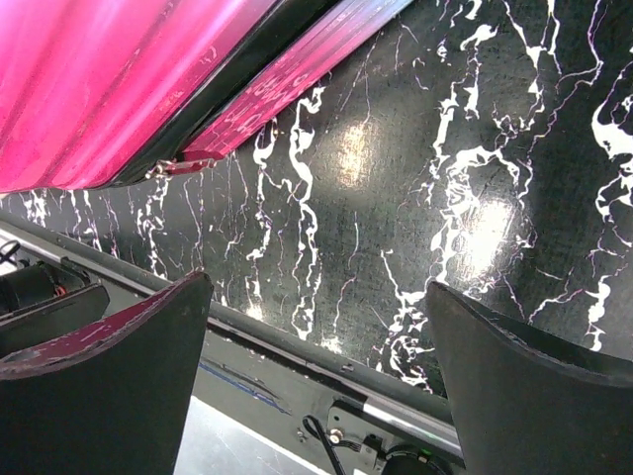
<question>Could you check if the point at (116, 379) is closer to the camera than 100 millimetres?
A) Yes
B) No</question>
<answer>A) Yes</answer>
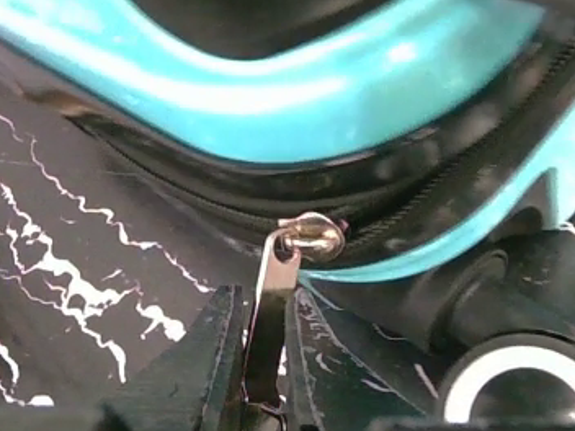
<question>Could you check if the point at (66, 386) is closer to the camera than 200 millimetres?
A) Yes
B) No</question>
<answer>B) No</answer>
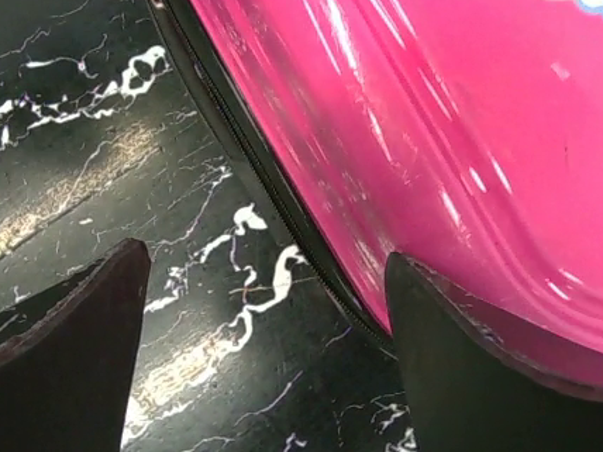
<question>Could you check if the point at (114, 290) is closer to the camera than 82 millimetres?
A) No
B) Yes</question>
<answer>A) No</answer>
